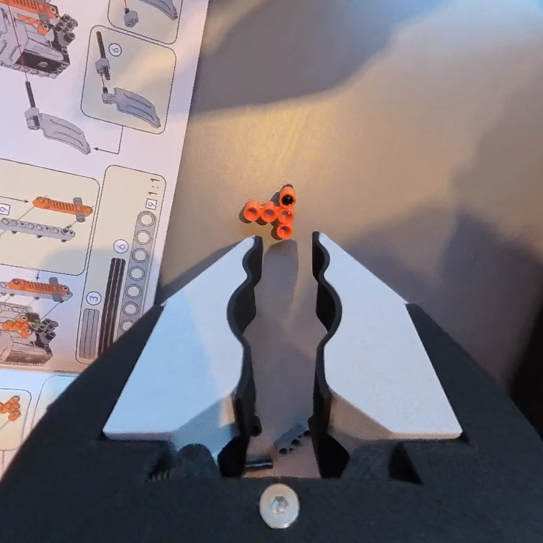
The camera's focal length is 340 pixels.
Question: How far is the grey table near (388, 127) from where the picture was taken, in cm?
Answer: It's roughly 17.2 cm from the lens.

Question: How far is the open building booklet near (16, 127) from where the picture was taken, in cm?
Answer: It's roughly 14.3 cm from the lens.

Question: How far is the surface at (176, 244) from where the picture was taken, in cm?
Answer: It's roughly 16.5 cm from the lens.

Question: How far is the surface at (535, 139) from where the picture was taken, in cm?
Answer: It's roughly 18.8 cm from the lens.

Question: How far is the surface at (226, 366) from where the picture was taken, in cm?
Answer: It's roughly 7.8 cm from the lens.

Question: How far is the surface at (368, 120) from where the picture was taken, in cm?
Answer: It's roughly 17.0 cm from the lens.

